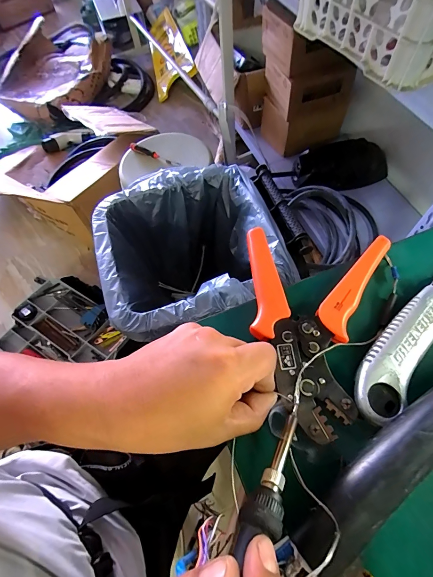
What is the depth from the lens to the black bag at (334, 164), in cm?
120.2
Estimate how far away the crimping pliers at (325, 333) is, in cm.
25.3
